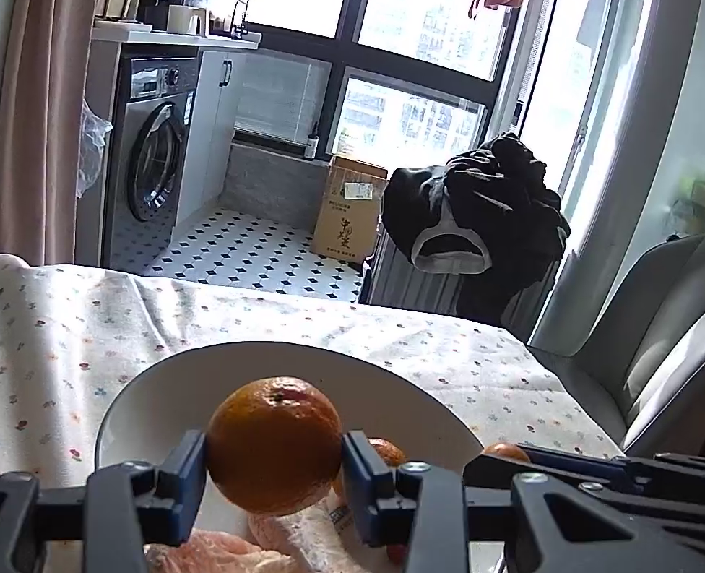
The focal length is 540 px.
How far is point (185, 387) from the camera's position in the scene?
284mm

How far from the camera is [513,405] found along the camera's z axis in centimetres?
41.4

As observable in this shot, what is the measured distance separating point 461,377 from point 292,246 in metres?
2.180

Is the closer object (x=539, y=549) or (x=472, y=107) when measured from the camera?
(x=539, y=549)

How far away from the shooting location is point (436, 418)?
31.6 cm

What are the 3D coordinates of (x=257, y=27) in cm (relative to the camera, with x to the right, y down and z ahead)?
(-45.7, -136.7, 255.8)

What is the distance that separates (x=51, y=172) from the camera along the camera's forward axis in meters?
1.073

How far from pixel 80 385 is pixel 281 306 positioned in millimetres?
203

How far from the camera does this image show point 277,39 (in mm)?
2581

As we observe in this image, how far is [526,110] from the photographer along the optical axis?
209.1cm

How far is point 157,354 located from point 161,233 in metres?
1.799

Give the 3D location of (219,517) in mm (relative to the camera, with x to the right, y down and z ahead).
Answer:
(-63, 113, 239)

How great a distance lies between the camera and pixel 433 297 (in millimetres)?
1301

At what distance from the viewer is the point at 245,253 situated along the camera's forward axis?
2.333 metres

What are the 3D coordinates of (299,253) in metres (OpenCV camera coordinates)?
(-0.247, -0.156, 2.510)

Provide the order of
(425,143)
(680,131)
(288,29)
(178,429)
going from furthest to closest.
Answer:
(425,143) → (288,29) → (680,131) → (178,429)

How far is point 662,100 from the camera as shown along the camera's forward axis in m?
1.066

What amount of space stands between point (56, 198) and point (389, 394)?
1.104 meters

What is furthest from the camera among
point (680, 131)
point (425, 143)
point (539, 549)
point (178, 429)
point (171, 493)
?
point (425, 143)

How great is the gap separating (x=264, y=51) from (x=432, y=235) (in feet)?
6.224

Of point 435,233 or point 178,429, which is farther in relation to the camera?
point 435,233

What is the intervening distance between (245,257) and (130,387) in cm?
209.5

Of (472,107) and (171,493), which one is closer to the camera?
(171,493)
